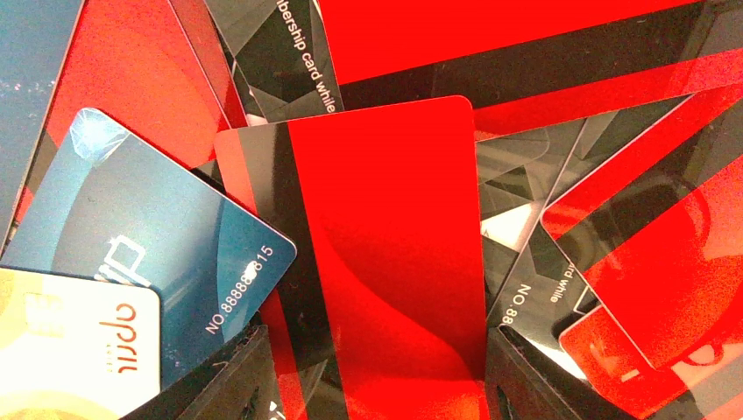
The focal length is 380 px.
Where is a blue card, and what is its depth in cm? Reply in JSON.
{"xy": [127, 223], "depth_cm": 8.3}
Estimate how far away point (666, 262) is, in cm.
9.0
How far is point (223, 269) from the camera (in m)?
0.086
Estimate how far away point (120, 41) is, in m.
0.073
